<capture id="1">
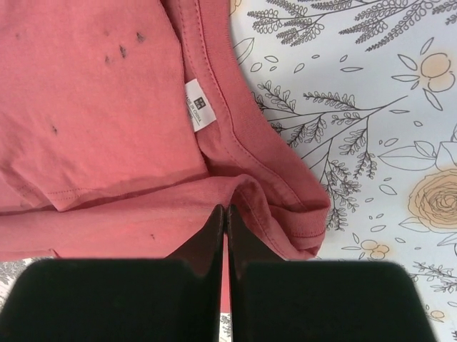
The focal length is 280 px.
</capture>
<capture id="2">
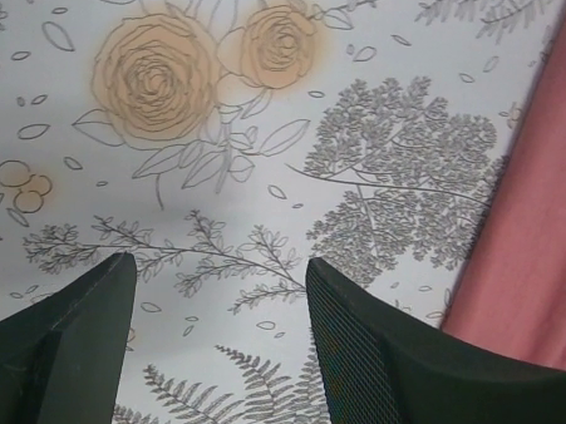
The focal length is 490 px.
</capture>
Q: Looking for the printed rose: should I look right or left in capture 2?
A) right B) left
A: B
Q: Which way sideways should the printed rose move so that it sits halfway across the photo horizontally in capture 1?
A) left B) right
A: A
